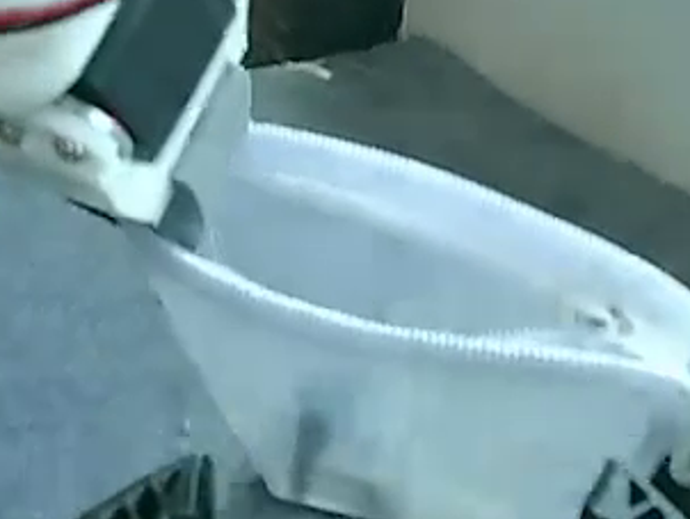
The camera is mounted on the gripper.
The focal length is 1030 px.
Any idea how far the spot at pixel 92,140 is from the spot at pixel 74,24 (cm)? A rough figure will do. Leave out the unit.
2

Any idea how far the spot at pixel 316,344 is from the spot at pixel 576,83 (cm)? A rough figure will do. Leave out the unit.
45

Any idea how far the spot at pixel 604,184 is from the spot at pixel 122,428 (cm)? A rough figure will do. Leave out the unit.
32

Assess if the spot at pixel 74,24 is at a larger distance from the camera than the spot at pixel 576,83.
No

